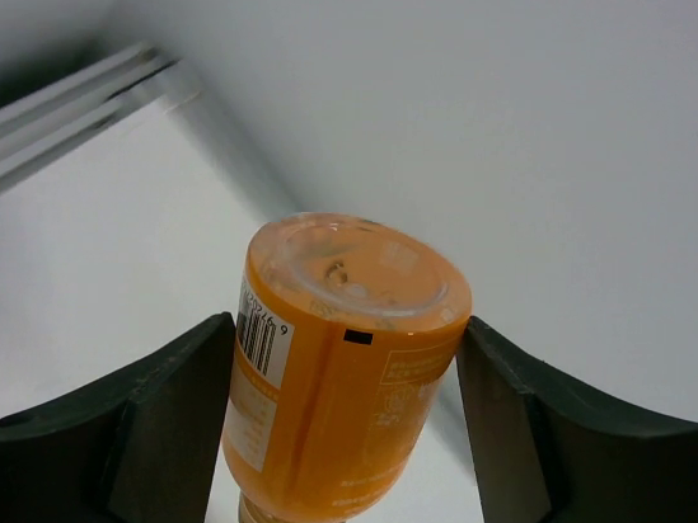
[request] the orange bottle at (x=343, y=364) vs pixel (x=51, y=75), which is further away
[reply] pixel (x=51, y=75)
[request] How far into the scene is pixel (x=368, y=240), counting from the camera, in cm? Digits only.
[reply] 14.8
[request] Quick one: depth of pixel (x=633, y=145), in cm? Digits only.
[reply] 35.5
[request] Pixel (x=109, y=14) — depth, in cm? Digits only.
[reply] 51.7
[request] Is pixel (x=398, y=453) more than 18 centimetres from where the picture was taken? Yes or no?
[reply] No
